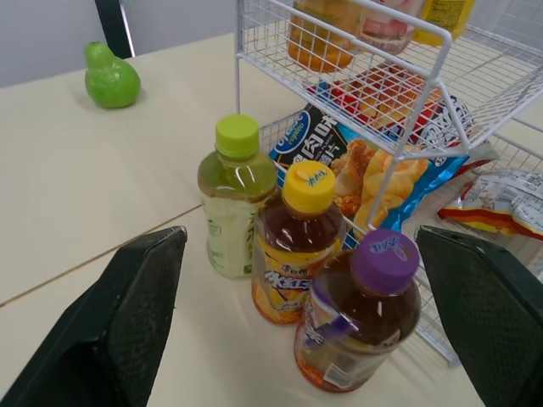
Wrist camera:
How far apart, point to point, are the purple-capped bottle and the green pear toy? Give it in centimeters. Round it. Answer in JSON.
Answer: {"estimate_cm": 47}
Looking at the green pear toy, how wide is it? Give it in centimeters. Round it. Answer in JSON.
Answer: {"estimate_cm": 7}
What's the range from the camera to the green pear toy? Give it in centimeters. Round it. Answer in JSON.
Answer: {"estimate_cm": 47}
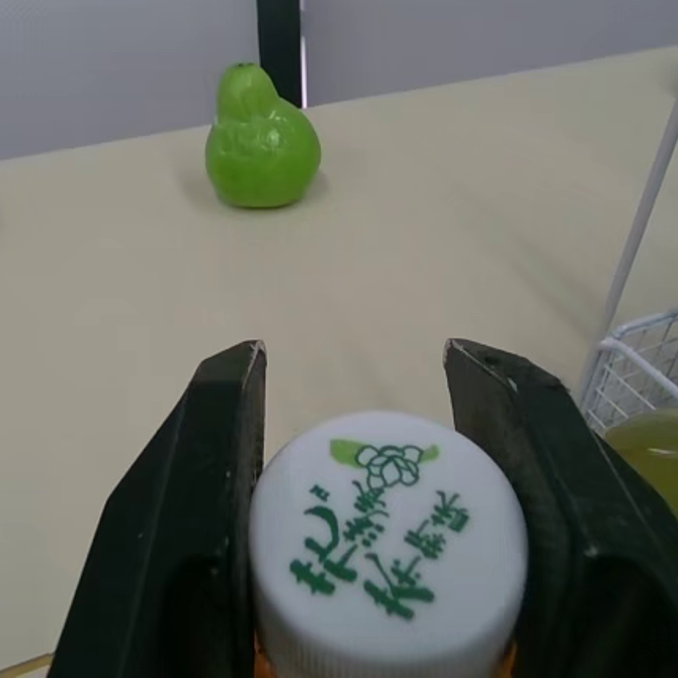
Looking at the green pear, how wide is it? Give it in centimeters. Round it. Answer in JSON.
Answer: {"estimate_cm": 7}
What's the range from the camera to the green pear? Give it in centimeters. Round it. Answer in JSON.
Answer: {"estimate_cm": 38}
